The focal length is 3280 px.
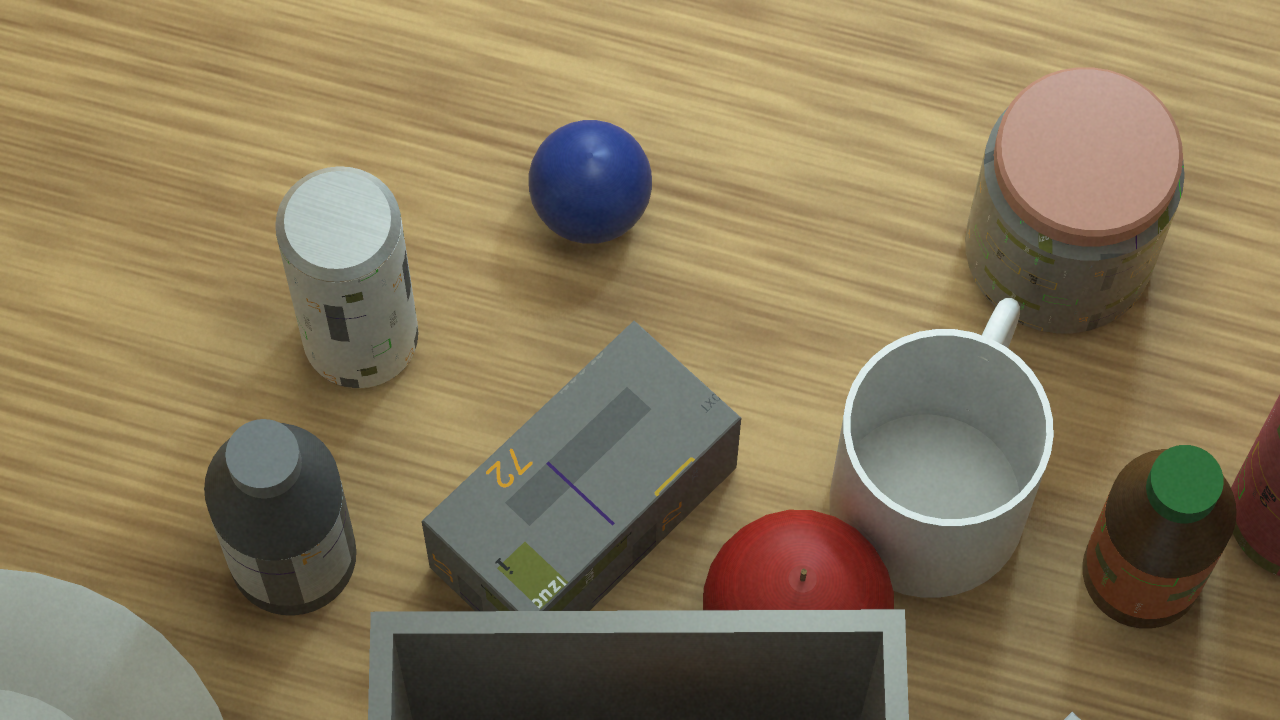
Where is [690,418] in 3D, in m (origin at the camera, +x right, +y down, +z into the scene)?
(0.022, 0.025, 1.419)

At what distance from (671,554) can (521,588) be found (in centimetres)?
10.0

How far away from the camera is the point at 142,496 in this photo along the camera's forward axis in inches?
58.06

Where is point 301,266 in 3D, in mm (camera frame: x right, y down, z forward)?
(-142, -39, 1374)

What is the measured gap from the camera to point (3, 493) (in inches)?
58.07

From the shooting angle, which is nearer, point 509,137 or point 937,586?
point 937,586

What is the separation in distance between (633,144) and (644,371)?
12.1 centimetres

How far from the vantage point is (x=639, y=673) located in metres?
1.275

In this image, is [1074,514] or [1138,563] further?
[1074,514]

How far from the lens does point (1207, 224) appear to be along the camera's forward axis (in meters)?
1.526

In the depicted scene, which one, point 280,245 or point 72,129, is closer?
point 280,245

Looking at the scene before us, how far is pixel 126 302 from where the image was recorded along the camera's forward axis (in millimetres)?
1509

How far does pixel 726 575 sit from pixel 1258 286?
30.3cm

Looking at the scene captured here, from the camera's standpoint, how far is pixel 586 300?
1511 millimetres

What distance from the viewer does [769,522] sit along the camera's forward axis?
1.405 meters

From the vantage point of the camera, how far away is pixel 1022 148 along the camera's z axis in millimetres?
1418

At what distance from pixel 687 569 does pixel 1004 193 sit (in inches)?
8.63
